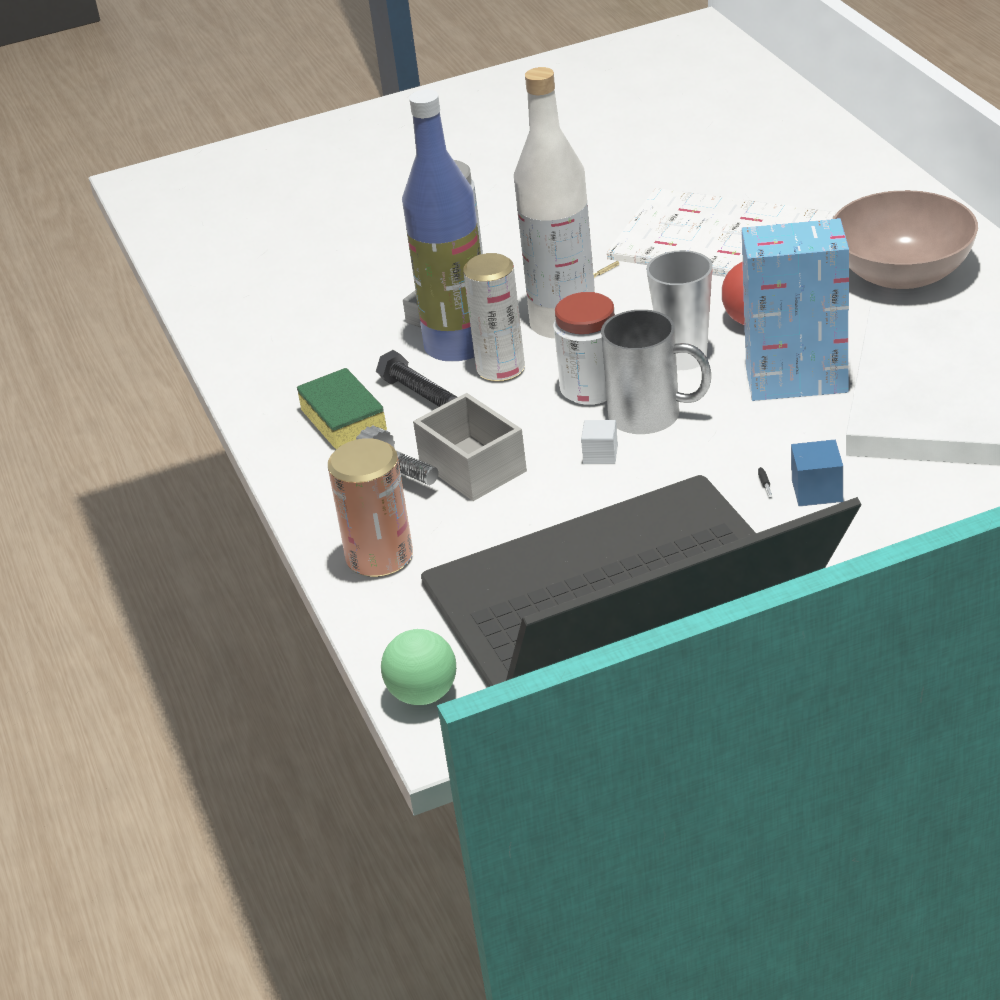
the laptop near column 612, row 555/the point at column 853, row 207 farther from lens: point at column 853, row 207
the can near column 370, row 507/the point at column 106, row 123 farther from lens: point at column 106, row 123
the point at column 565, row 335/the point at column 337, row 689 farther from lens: point at column 337, row 689
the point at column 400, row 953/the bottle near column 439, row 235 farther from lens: point at column 400, row 953
